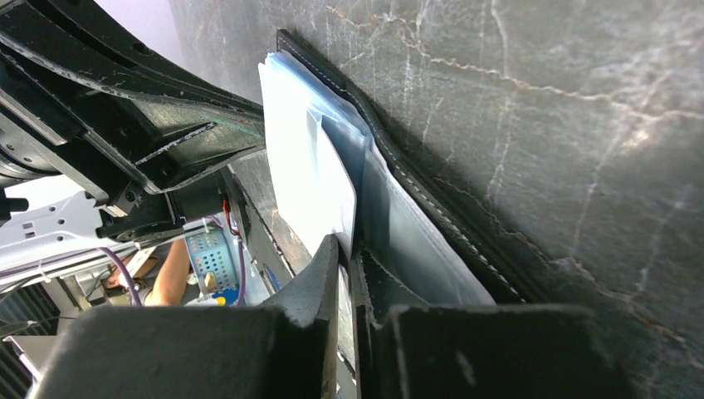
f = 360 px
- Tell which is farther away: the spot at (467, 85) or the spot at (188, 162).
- The spot at (188, 162), by depth.
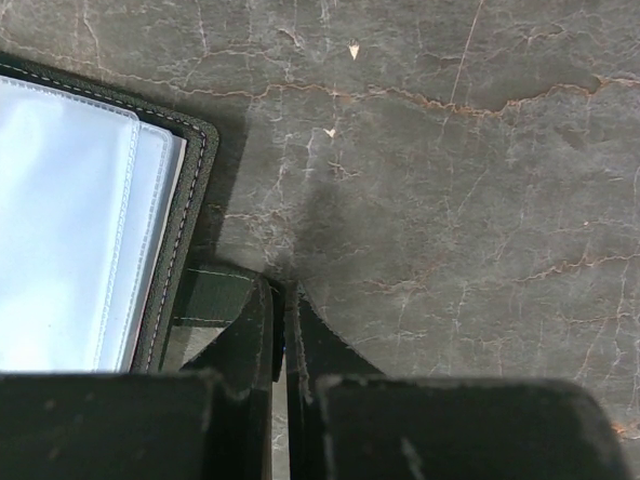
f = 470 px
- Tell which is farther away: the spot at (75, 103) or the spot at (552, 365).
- The spot at (552, 365), by depth.
